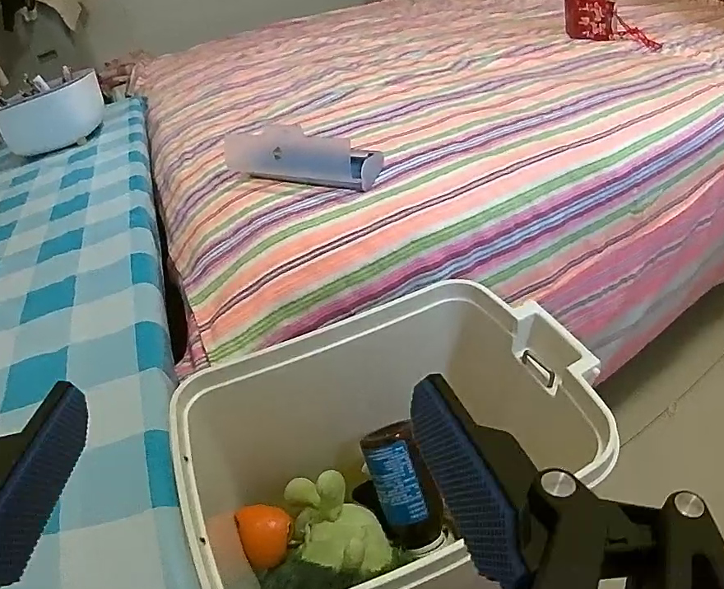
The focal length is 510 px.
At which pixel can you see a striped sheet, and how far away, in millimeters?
(497,168), 478 millimeters

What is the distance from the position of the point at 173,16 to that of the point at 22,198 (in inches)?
87.76

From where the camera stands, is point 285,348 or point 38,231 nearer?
point 285,348

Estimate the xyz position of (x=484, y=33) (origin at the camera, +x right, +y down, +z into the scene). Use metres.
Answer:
(0.295, -0.555, 0.988)

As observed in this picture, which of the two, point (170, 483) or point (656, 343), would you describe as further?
point (656, 343)

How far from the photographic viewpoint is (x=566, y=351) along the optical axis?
0.282 metres

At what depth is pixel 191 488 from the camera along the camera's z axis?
0.242 metres

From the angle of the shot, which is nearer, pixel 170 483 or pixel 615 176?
pixel 170 483

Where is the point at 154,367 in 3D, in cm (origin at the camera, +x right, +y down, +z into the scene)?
(-13.7, 5.1, 31.7)

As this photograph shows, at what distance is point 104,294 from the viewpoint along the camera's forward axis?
1.290 ft

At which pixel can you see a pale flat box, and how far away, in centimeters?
[303, 160], 45.8 centimeters

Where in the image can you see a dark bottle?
(402,481)

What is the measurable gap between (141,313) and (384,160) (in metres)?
0.287

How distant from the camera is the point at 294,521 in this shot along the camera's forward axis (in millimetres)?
336

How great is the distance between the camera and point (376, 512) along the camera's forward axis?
348 mm

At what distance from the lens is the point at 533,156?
1.618 feet

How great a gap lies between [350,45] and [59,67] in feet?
5.004

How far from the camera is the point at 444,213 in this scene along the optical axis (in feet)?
1.446

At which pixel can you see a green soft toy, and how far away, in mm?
(336,522), 315 mm

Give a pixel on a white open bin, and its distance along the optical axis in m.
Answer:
[571,415], 0.265 m

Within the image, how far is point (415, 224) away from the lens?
16.96 inches

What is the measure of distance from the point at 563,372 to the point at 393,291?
193 millimetres

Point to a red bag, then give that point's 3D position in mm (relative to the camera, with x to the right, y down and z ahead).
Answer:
(589, 17), at (504, -539, 859)
